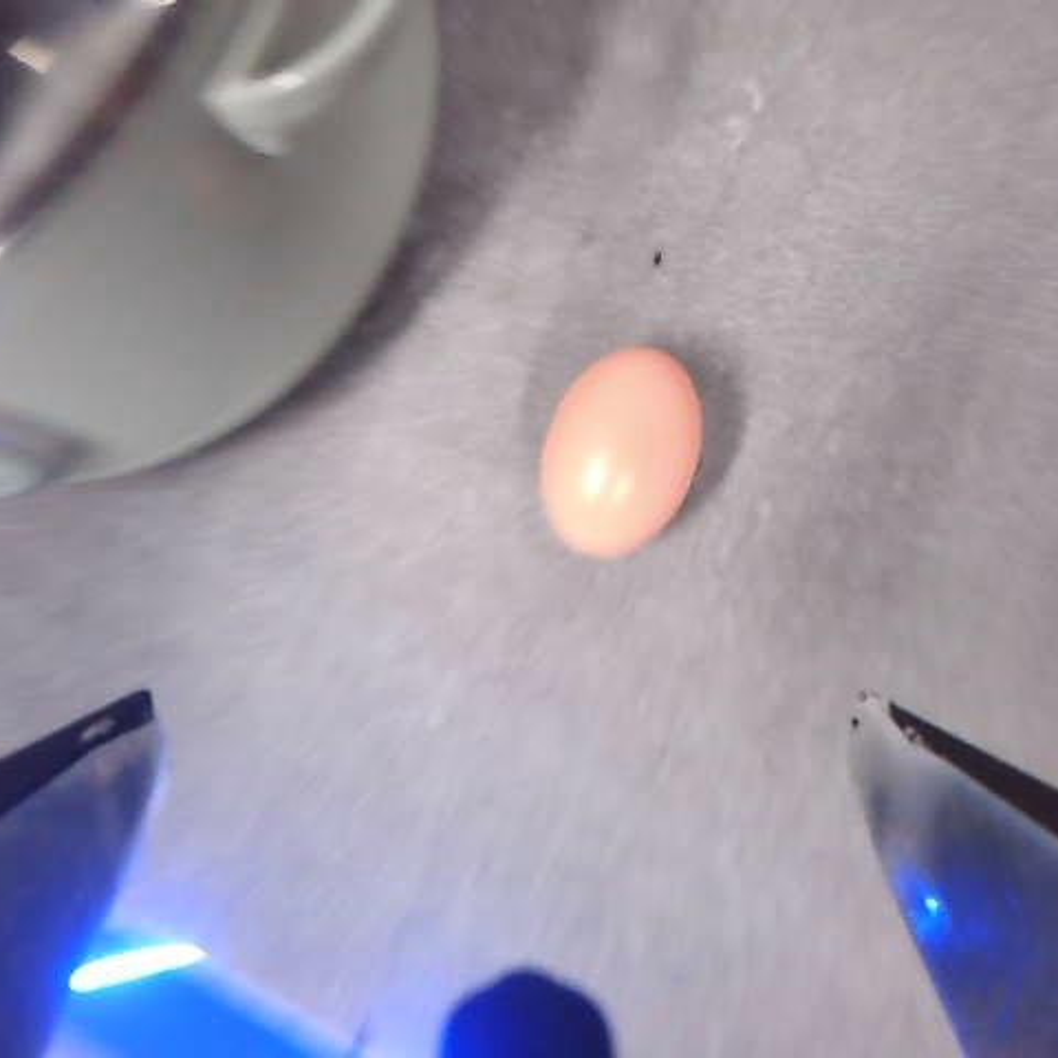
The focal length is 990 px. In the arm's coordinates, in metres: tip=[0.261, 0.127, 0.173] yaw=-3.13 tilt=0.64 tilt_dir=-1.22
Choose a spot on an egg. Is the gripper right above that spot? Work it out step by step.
Egg: pixel (624, 452)
Spot straight below the gripper: (639, 738)
Offset right in the picture ≈ 0.002 m
Offset up in the picture ≈ 0.075 m
Picture right, in the arm's axes = (cos(yaw), sin(yaw)) = (cos(-3.13), sin(-3.13)) = (-1.000, -0.012)
Picture up, in the arm's axes = (-sin(yaw), cos(yaw)) = (0.012, -1.000)
Move = offset right × picture right + offset up × picture up = 0.002 × (-1.000, -0.012) + 0.075 × (0.012, -1.000) = (-0.001, -0.075) m
Target = tip + move = (0.261, 0.127) + (-0.001, -0.075) = (0.260, 0.052) m
Length of the move = √((-0.001)² + (-0.075)²) = 0.075 m
Lined up (within 0.02 m)? 0.075 ≥ 0.02, so no
